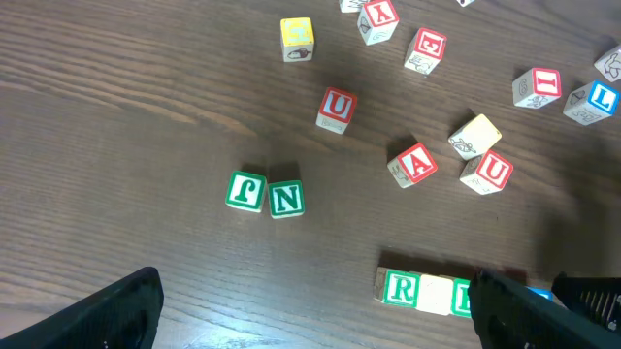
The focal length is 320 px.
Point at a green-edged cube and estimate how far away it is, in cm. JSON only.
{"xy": [460, 306], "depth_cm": 26.8}
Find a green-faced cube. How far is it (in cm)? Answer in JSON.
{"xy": [246, 185], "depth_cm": 27.3}
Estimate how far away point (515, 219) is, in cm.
32.0
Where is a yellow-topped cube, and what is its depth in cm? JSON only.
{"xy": [296, 34], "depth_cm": 30.6}
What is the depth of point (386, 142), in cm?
32.5
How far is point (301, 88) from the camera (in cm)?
32.8
